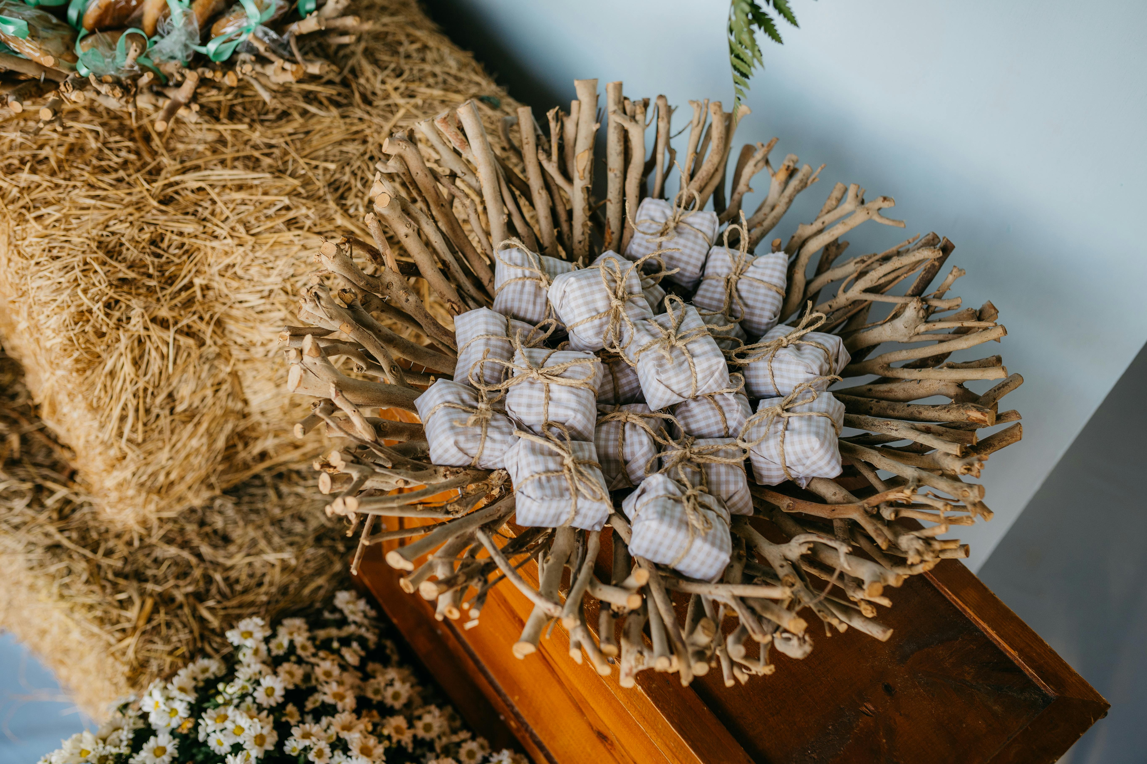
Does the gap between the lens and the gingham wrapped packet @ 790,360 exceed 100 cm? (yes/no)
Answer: No
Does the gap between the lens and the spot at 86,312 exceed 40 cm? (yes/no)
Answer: Yes
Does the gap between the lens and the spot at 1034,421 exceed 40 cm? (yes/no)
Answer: Yes
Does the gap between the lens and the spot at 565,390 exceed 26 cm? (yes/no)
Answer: Yes
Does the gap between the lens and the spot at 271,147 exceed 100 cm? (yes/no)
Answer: No
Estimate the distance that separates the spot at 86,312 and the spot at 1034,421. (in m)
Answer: ~0.806 m
